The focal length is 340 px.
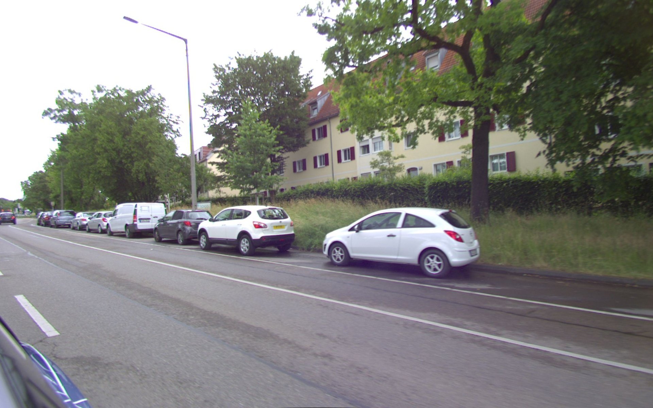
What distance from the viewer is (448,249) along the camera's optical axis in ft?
22.6

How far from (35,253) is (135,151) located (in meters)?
20.2

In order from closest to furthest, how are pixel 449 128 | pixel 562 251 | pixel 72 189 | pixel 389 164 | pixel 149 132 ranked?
pixel 562 251 → pixel 449 128 → pixel 389 164 → pixel 149 132 → pixel 72 189

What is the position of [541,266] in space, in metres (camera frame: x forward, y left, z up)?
(7.50, -4.85, -1.37)

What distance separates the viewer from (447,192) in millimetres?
18892

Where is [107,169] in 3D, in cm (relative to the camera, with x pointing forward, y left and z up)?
(3092, 1953, 299)

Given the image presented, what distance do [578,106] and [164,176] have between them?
32.1m

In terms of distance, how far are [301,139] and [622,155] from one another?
25678mm

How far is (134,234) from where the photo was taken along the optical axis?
60.9 feet

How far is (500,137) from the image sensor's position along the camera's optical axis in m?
22.9

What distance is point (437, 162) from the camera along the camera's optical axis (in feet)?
86.2

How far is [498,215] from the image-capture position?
532 inches

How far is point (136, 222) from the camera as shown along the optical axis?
1793 cm

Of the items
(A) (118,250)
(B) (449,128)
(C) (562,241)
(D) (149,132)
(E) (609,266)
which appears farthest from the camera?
(D) (149,132)

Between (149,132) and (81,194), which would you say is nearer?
(149,132)

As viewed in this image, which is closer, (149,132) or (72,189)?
(149,132)

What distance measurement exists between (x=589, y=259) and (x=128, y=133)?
38.6m

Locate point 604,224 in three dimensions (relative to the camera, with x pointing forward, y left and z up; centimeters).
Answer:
(1068, -890, -67)

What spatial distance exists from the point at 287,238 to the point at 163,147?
1127 inches

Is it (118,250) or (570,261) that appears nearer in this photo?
(570,261)

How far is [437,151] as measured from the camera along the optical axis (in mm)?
26233

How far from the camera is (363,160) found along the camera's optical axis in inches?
1191

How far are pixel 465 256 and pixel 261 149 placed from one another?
15140 millimetres
